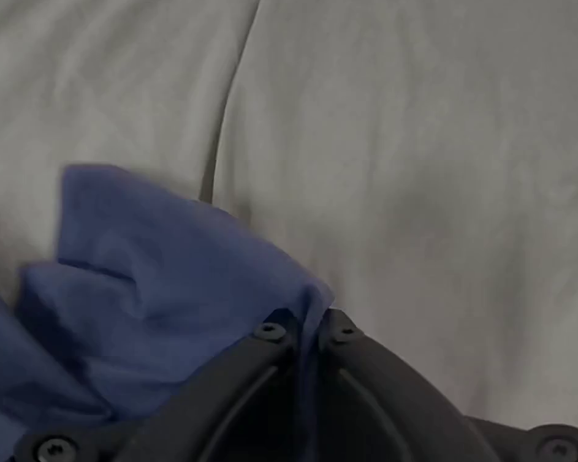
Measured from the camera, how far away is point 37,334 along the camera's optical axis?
15.5 centimetres

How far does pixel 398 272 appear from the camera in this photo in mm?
187

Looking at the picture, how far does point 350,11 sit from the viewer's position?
0.253 metres

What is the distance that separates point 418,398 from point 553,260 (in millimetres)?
198

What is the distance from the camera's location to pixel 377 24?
25.0 cm

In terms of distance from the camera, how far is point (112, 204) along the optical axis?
0.553 ft

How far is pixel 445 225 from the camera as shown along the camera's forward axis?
197 millimetres

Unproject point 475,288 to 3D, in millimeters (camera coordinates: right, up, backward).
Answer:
(108, -38, -186)

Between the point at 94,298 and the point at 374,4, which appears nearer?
the point at 94,298

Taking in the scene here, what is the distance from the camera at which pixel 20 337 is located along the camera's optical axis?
14.2cm

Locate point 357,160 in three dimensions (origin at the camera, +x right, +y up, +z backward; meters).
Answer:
(0.041, 0.042, -0.206)

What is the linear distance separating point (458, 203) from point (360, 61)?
126 mm

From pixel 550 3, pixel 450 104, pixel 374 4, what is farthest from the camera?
pixel 550 3

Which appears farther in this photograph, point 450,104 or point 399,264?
point 450,104

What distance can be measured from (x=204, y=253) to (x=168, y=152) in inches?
3.30

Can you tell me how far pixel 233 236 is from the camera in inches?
5.61

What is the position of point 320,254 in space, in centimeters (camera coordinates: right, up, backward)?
(1.7, -1.3, -18.7)

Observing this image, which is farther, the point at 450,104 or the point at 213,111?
the point at 450,104

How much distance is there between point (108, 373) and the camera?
14.7 cm

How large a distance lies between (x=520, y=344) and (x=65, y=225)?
271mm

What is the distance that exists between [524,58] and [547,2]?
0.205m

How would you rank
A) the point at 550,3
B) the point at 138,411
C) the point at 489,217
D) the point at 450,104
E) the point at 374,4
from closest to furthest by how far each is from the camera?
the point at 138,411, the point at 489,217, the point at 450,104, the point at 374,4, the point at 550,3

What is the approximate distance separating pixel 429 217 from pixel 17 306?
246 millimetres
